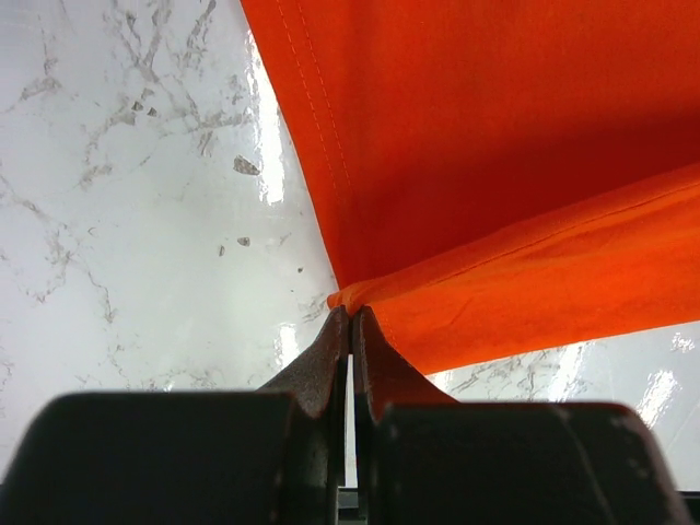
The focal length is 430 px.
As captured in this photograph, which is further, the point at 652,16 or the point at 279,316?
the point at 279,316

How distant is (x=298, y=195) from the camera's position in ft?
0.575

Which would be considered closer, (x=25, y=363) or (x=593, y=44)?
(x=593, y=44)

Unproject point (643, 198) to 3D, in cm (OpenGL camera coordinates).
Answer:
(11.1, 2.5, -16.3)

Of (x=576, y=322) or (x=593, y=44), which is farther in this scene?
(x=576, y=322)

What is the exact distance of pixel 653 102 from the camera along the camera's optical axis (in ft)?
0.503

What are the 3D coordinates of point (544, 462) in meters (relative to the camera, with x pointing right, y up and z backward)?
(0.014, -0.014, -0.031)

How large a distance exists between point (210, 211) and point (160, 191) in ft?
0.069

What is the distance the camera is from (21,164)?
0.168 m

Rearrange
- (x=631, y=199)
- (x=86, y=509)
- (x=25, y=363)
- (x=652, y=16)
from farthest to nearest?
(x=25, y=363) → (x=631, y=199) → (x=652, y=16) → (x=86, y=509)

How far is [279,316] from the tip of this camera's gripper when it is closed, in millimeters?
68

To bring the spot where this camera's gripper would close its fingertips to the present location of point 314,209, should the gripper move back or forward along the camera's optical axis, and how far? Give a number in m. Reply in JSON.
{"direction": "forward", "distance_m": 0.029}

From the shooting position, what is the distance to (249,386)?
232 millimetres

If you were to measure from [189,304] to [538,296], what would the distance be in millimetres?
162

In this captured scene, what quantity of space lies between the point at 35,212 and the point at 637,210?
246mm

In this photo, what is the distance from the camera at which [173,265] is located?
7.56 inches

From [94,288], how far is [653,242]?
24.9 centimetres

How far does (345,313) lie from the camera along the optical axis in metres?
0.137

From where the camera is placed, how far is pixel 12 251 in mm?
188

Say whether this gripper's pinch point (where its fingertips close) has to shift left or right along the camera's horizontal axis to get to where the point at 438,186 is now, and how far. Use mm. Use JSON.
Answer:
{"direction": "right", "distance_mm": 34}

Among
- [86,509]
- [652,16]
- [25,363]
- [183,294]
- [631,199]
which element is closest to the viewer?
[86,509]

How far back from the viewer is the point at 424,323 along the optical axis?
0.197m

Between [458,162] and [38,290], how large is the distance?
0.651 feet

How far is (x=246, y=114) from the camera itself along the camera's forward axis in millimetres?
159

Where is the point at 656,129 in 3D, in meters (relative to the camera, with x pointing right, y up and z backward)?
(0.113, 0.050, -0.159)

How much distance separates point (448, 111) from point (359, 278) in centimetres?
7.8

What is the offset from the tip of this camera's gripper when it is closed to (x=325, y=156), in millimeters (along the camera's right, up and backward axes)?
(-10, 60, -15)
